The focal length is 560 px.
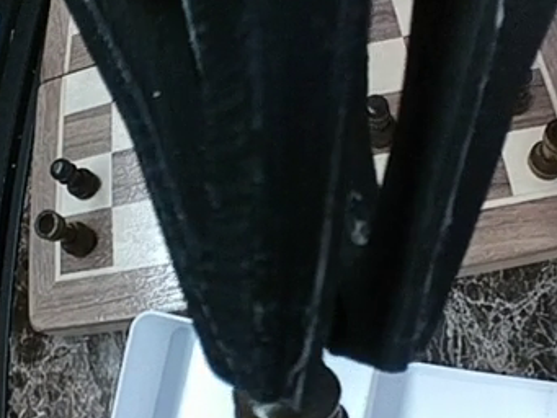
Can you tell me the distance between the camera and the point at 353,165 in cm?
4.8

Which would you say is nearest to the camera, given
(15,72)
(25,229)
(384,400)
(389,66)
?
(384,400)

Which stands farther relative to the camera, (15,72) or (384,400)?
(15,72)

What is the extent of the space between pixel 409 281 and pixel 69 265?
0.237 metres

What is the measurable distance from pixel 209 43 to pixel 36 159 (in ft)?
0.899

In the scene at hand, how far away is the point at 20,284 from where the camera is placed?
0.961 feet

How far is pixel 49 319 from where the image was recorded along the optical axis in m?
0.255

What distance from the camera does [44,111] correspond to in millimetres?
294

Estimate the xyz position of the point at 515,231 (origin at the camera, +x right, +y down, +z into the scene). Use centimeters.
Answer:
(9.9, 0.9, 22.0)

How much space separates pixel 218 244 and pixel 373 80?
22.2 cm

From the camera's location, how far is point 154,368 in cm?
25.1

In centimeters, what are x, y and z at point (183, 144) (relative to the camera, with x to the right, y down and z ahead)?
(-0.9, -0.6, 5.1)

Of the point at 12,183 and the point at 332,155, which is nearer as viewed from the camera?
the point at 332,155

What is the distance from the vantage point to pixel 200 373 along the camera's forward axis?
25.4 cm

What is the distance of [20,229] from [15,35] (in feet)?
0.493

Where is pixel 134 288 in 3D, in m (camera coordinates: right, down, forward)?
(-0.066, 0.036, 0.250)

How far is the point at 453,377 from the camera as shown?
0.225m

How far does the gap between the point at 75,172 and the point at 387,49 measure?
0.161 metres

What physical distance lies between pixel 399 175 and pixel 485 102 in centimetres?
1.1

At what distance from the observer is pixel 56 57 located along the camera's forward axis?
305 mm

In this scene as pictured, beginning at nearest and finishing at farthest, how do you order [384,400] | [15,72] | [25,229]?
[384,400] → [25,229] → [15,72]

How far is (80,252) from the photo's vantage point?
0.845 feet

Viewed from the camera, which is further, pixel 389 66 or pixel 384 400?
pixel 389 66
